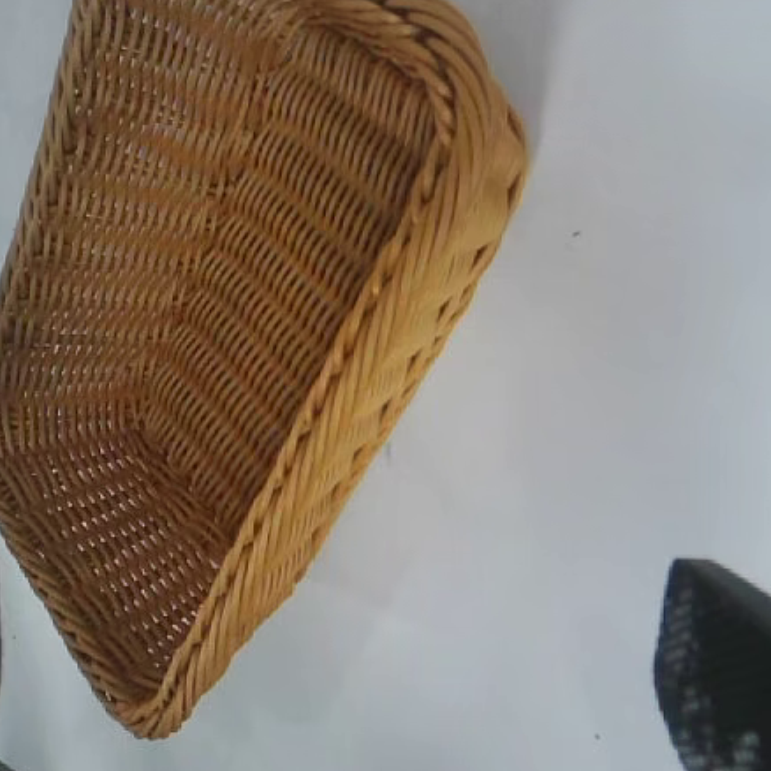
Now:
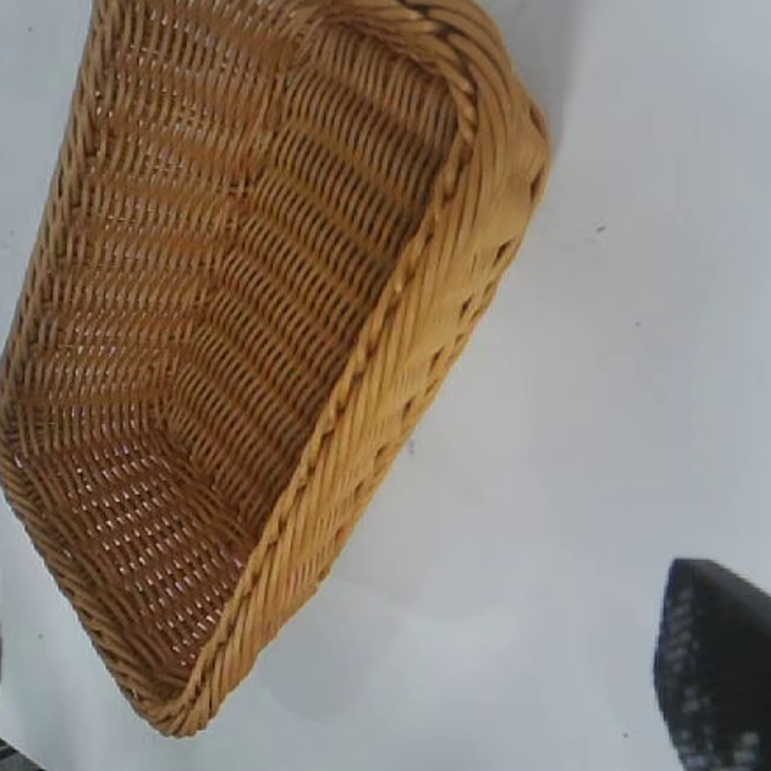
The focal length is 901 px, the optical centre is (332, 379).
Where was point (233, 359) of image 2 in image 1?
[211, 360]
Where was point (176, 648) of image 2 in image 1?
[151, 650]
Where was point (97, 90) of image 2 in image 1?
[76, 88]
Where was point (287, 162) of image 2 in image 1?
[267, 164]
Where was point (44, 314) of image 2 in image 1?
[20, 312]
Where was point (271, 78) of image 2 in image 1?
[252, 79]
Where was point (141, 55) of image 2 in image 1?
[121, 53]
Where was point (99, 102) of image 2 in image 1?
[78, 100]
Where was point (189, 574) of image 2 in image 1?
[164, 576]
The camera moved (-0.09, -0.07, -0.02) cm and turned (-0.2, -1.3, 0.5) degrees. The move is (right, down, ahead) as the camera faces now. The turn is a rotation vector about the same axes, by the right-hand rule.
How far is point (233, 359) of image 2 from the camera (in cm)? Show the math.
Same point in image 1: (211, 360)
Lens distortion: small
With the camera's turn undone = (211, 360) rotated by (0.2, 1.3, -0.5) degrees = (232, 358)
Parallax in x = 232 - 233 = -1 px, too small to triangulate
Depth ≈ 42.1 cm
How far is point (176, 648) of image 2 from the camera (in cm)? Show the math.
Same point in image 1: (151, 650)
Lens distortion: small
With the camera's turn undone = (151, 650) rotated by (0.2, 1.3, -0.5) degrees = (175, 647)
Parallax in x = 175 - 176 = -1 px, too small to triangulate
Depth ≈ 35.0 cm
